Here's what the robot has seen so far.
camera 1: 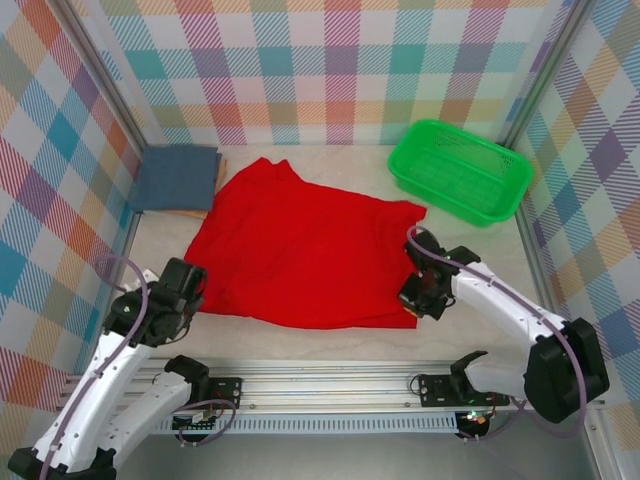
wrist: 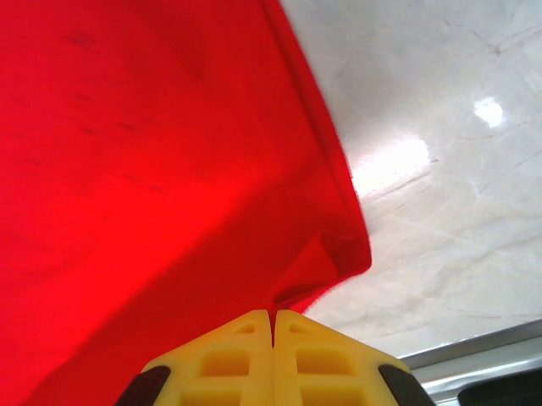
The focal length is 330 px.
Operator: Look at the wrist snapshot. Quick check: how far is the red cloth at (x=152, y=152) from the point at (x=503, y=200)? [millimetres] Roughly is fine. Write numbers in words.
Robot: one hundred thirty-eight millimetres
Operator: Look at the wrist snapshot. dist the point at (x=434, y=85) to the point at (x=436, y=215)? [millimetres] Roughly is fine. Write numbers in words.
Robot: fifty-one millimetres
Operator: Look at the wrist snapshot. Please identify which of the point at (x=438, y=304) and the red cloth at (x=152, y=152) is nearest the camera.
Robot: the red cloth at (x=152, y=152)
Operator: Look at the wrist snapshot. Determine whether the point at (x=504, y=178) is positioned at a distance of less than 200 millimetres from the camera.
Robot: yes
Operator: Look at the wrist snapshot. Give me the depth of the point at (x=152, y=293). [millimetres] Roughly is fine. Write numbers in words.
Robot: one hundred sixty-five millimetres
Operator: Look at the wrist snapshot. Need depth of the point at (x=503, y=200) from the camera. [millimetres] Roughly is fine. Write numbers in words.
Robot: one hundred twenty-six millimetres
